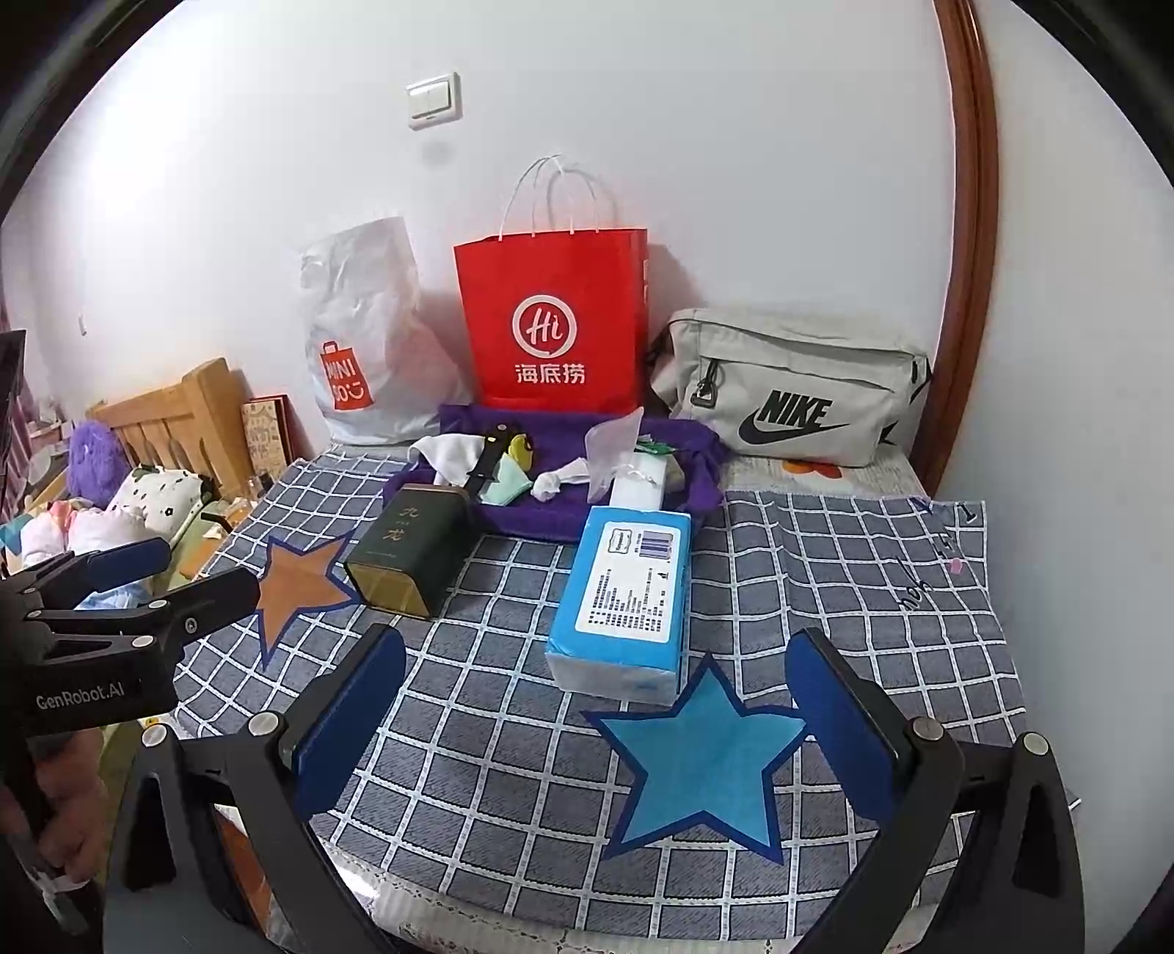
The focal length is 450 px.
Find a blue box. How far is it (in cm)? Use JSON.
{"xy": [617, 634], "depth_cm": 29.3}
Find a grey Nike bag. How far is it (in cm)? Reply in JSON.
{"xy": [780, 385], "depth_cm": 50.3}
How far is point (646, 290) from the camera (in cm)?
58.3
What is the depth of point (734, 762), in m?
0.26
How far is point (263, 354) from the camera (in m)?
0.76
